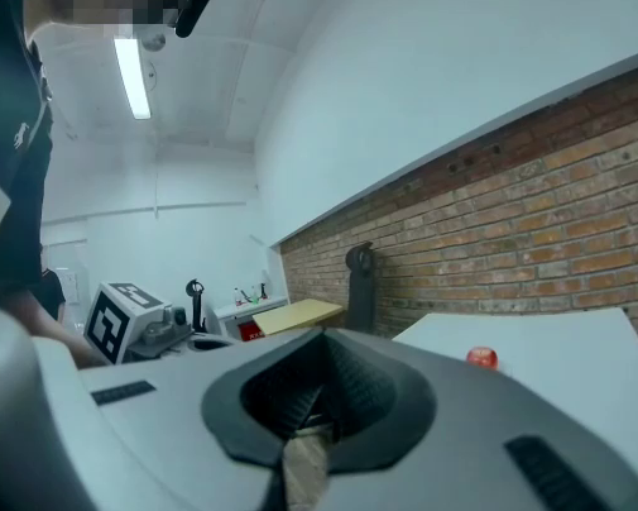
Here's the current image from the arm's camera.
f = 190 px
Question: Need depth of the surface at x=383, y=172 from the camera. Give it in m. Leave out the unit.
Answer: 0.782

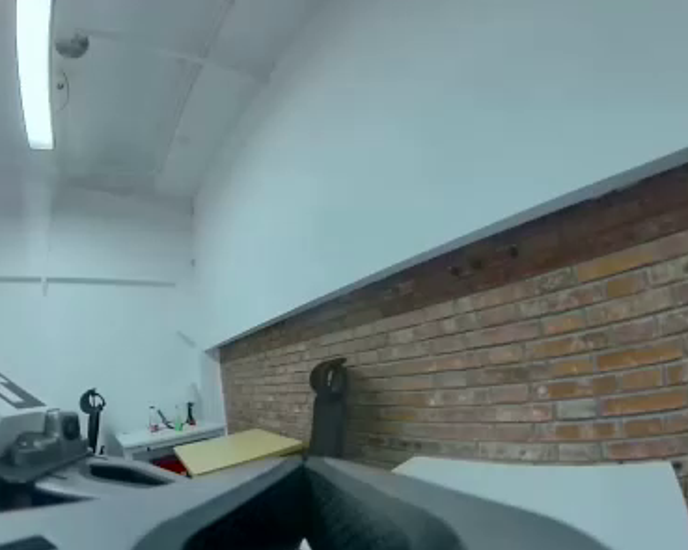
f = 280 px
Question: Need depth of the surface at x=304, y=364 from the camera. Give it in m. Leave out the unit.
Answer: 1.402

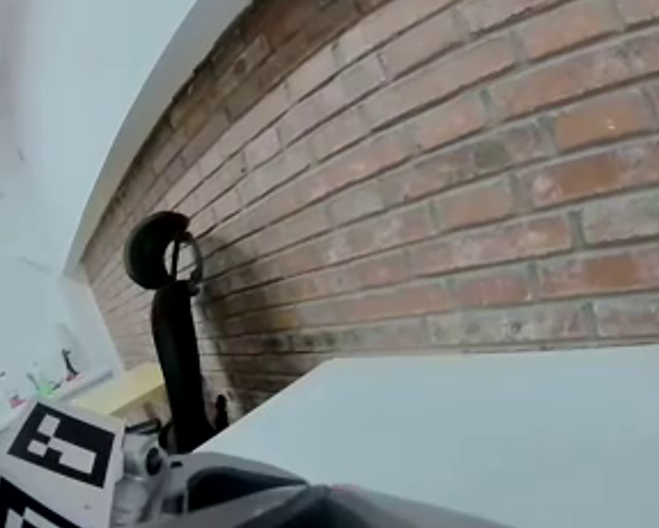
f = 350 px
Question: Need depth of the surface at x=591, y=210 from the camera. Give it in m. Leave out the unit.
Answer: 0.347

